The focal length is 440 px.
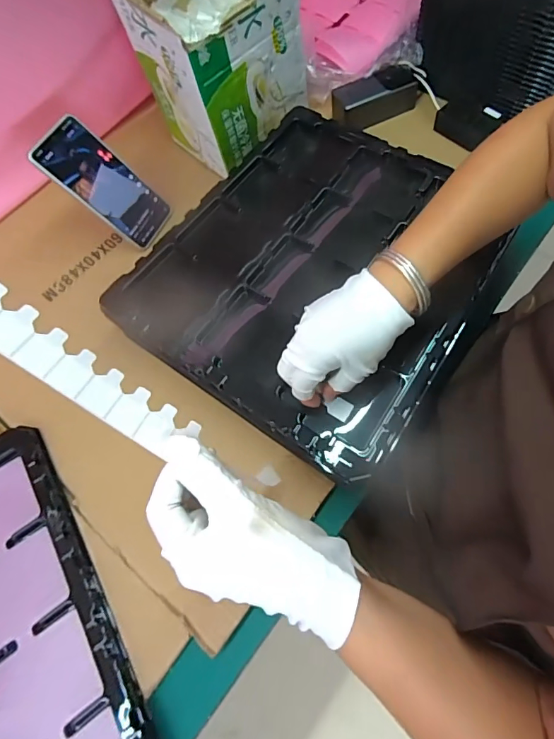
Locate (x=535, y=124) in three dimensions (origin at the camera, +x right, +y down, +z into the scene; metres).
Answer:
(0.230, -0.218, 0.330)

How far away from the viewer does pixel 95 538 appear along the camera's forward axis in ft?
1.609

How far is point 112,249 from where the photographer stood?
0.619 meters

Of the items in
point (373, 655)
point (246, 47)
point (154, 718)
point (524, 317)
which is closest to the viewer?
point (373, 655)

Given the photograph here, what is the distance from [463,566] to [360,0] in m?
0.865

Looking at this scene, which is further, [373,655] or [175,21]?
[175,21]

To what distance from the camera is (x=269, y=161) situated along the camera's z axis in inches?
21.33

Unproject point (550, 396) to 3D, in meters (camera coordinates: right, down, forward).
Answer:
(0.191, 0.017, 0.288)

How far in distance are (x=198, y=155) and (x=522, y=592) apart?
645mm

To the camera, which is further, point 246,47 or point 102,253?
point 102,253

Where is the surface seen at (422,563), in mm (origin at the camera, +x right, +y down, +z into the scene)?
(165, 207, 506)

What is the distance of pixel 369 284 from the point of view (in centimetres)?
36.9

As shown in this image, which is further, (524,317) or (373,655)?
(524,317)

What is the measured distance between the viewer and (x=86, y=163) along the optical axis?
1.732ft

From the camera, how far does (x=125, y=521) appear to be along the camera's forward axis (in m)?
0.498

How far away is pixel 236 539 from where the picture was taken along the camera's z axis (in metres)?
0.278

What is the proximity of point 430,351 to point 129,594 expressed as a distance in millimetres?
364

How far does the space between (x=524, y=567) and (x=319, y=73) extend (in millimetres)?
657

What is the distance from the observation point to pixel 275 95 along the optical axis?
56.6 cm

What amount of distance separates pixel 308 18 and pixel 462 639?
0.844 m

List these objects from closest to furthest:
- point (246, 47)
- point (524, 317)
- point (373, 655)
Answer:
point (373, 655), point (524, 317), point (246, 47)

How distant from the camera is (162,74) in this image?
1.707 ft

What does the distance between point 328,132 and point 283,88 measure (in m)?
0.101
